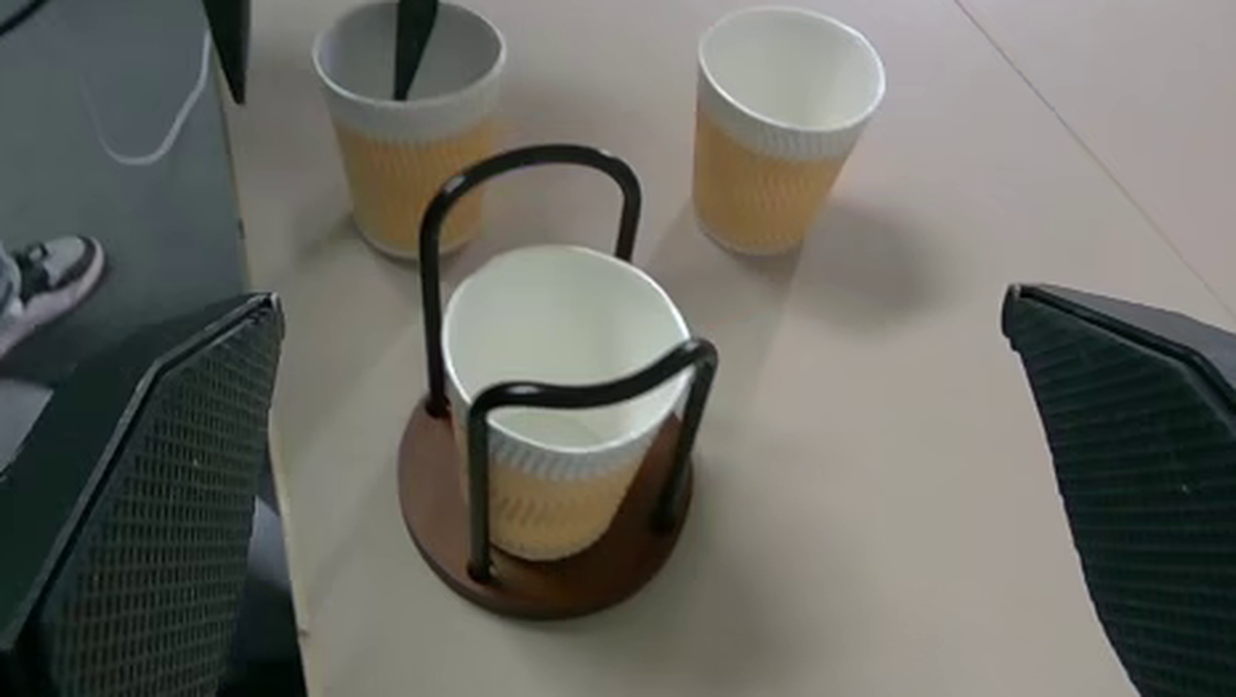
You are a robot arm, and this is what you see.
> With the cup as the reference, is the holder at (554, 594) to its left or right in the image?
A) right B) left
B
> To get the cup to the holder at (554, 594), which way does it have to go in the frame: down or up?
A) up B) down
B
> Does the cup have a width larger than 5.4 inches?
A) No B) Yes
A
